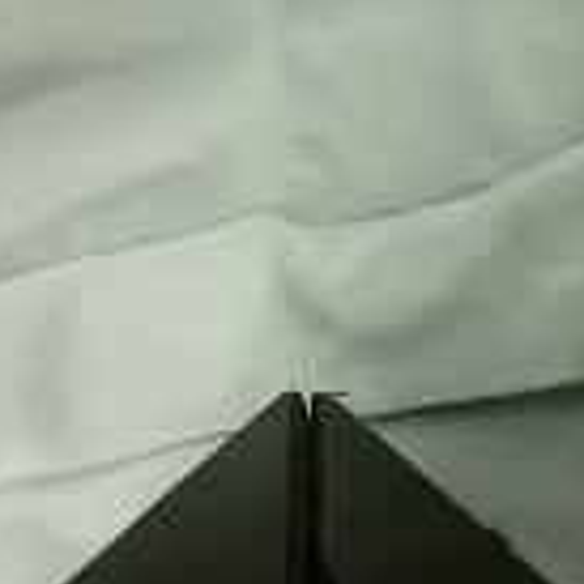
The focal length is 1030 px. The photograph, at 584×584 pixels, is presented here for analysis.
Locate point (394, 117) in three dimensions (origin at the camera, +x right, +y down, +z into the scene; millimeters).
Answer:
(23, -39, 230)

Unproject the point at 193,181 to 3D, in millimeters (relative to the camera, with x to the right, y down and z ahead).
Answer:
(-20, -23, 213)

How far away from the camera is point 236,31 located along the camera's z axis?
206 mm

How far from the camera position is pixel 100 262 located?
8.30 inches

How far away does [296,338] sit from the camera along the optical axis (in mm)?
237

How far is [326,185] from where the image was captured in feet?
0.75

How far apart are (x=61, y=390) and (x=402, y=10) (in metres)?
0.11

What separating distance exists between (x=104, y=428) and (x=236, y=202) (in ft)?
0.18

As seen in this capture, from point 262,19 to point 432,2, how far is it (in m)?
0.04

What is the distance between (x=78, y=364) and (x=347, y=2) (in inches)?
3.72

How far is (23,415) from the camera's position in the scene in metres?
0.21

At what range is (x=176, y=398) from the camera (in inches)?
8.95

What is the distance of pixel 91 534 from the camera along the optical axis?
22.8cm

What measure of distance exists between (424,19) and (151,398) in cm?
10.3

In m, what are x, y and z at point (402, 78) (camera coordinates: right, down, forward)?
(0.025, -0.048, 0.227)

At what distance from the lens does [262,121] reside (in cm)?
21.6

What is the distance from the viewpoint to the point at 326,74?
21.8 centimetres

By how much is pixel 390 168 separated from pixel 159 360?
0.222 feet
